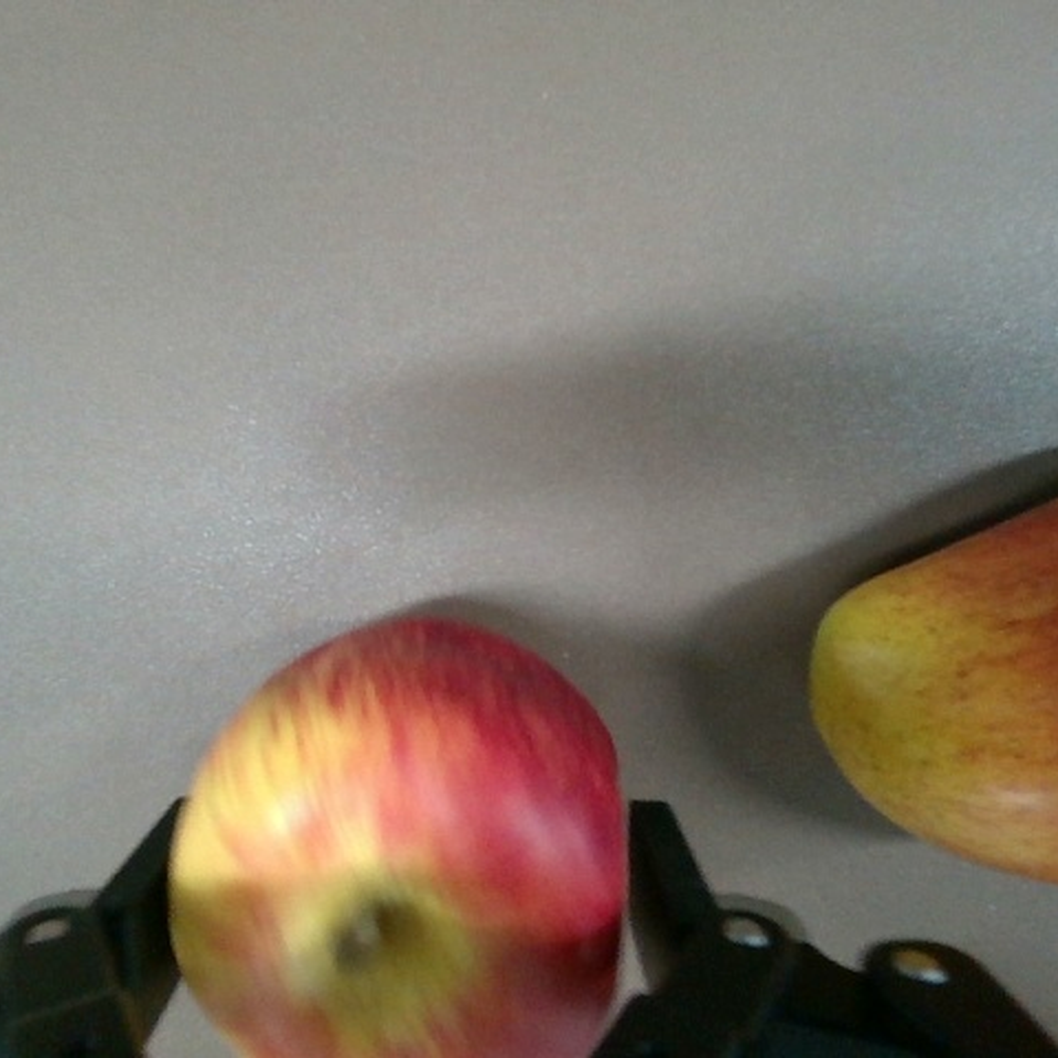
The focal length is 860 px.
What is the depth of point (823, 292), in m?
0.160
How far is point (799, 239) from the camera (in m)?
0.159
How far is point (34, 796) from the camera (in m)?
0.185
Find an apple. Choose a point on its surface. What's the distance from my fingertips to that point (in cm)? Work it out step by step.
Where the fingertips would meet: at (420, 861), depth ≈ 16.4 cm
Apple: at (402, 860), depth ≈ 10.9 cm
Forward = object depth - fingertip depth = 10.9 - 16.4 = -5.5 cm
Right of the fingertips ≈ 0.1 cm
Down from the fingertips ≈ -2.1 cm
Distance = sqrt(forward^2 + right^2 + down^2) = sqrt((-5.5)^2 + 0.1^2 + (-2.1)^2) = 5.9 cm
